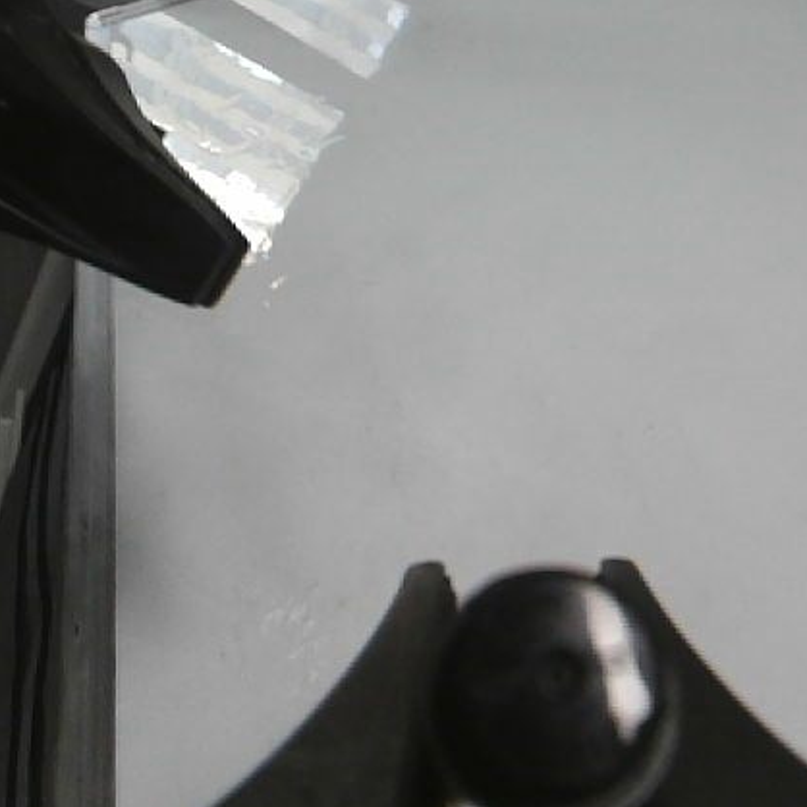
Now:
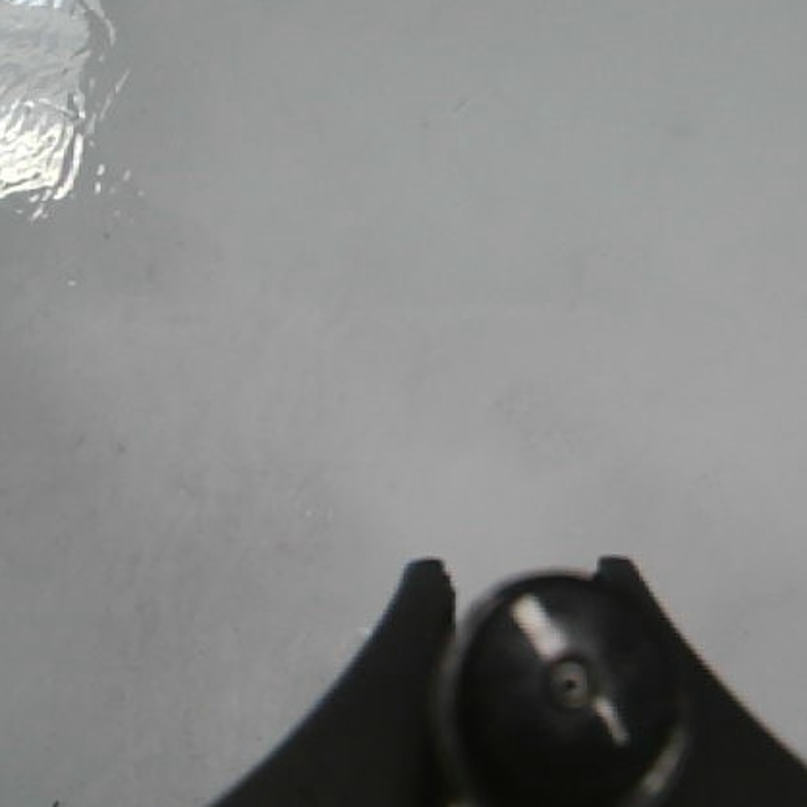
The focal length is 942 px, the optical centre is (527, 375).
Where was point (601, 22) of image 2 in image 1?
[795, 416]
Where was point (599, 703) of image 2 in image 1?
on the gripper
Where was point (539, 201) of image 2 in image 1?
[712, 538]
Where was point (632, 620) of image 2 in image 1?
on the gripper
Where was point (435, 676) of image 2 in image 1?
on the gripper
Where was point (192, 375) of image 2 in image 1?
hidden
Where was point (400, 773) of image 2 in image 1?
on the gripper
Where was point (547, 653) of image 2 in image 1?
moved
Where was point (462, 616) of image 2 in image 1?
on the gripper
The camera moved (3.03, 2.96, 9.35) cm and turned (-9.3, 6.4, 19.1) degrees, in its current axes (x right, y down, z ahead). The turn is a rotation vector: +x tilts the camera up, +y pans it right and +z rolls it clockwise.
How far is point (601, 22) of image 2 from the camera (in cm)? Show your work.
Match in image 1: (795, 416)
Lens distortion: small
Without the rotation = (795, 416) rotated by (9.3, -6.4, -19.1) degrees = (662, 194)
Disparity in y = 194 - 22 = 172 px
Pixels from centre = 194 - 375 = -181 px
Depth = (focal length × move down - pixels from centre × move ahead) / disparity = (942 × 2.96 - (-181) × 9.35) / 172 = (2788.32 - (-1692.35)) / 172 = 4480.67 / 172 = 26.1 cm
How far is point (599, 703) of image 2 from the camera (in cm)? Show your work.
Match in image 1: it moves with the camera, so can't triangulate
Depth ≈ 8.2 cm
